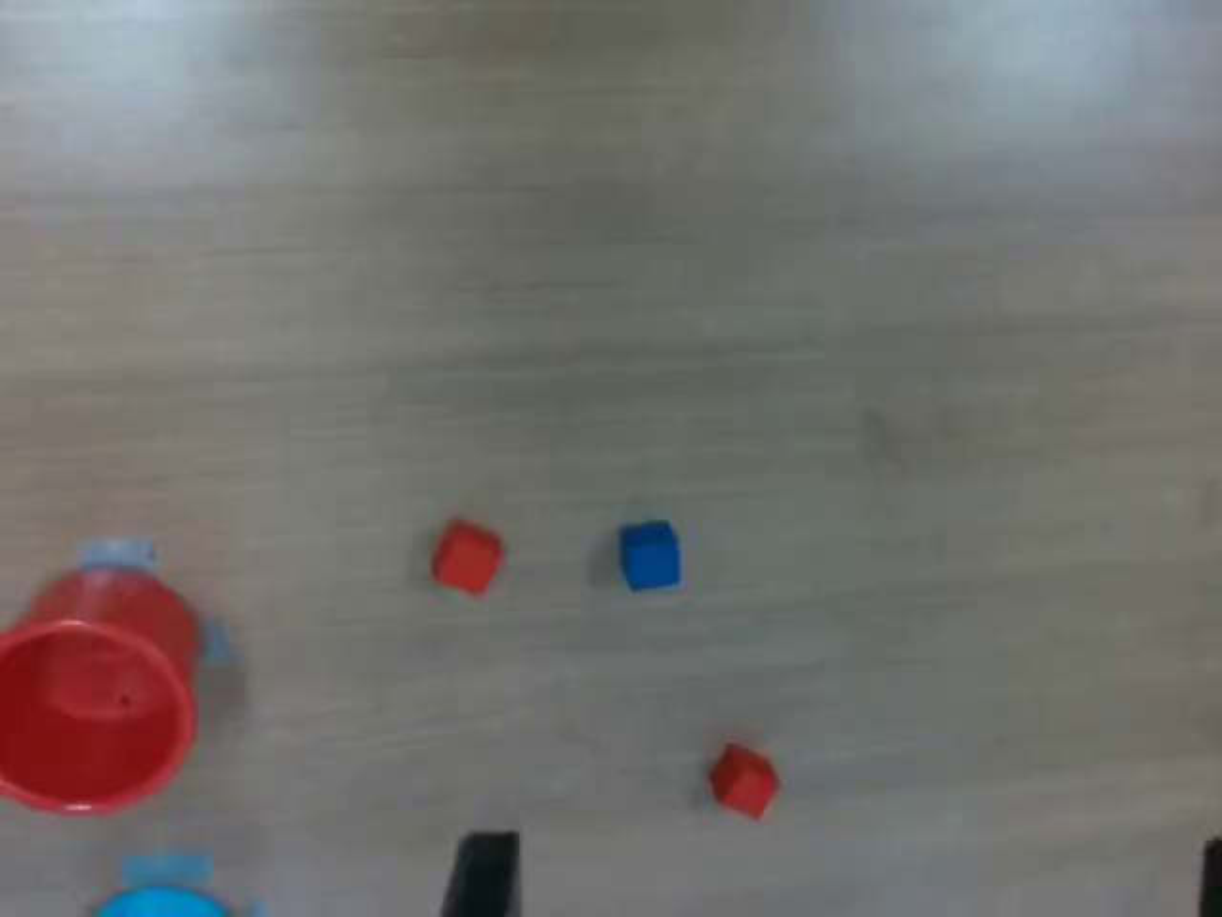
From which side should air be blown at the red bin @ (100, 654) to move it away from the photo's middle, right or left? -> right
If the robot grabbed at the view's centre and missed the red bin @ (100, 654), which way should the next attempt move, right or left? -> left
